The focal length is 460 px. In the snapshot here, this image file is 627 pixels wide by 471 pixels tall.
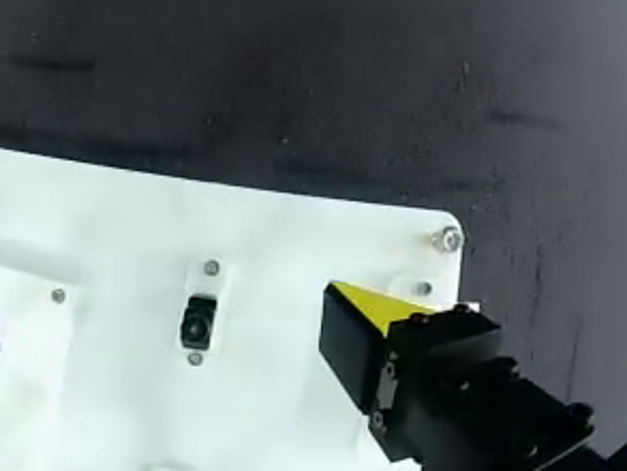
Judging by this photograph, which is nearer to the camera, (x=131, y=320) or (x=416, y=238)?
(x=131, y=320)

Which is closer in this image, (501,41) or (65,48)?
(65,48)

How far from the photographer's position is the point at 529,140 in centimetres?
19.5

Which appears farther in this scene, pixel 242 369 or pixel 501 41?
pixel 501 41

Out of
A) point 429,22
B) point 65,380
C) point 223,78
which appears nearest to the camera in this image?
point 65,380

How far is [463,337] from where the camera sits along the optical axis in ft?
0.284

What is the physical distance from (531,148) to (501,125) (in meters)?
0.020

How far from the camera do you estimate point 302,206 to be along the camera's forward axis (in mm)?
162

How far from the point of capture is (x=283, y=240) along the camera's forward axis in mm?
160

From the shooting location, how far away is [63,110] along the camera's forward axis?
6.07 inches

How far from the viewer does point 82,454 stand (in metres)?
0.138

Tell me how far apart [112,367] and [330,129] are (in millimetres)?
120

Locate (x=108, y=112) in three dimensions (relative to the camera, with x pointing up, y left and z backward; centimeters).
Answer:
(4.7, 7.9, -15.8)

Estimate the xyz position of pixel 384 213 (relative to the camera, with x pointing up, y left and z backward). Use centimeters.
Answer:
(0.7, -2.6, -16.8)

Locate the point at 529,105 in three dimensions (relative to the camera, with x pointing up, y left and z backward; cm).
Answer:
(5.4, -10.8, -19.7)

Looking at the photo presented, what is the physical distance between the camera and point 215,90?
0.167 m

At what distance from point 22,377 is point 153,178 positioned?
8.8 cm

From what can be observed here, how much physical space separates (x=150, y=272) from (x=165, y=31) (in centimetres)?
9.9

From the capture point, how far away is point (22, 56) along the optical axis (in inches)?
5.97

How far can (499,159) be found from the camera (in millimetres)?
190

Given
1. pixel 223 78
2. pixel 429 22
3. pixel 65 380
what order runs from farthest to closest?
pixel 429 22 → pixel 223 78 → pixel 65 380

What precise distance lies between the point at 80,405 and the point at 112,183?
0.275 ft

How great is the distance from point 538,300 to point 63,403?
196 mm
